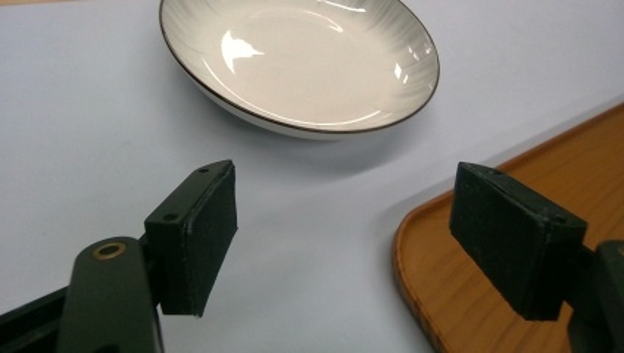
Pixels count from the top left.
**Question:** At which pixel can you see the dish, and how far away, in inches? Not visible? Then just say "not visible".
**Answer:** (299, 62), 9.0 inches

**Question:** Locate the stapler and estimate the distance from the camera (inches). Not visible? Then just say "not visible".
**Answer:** not visible

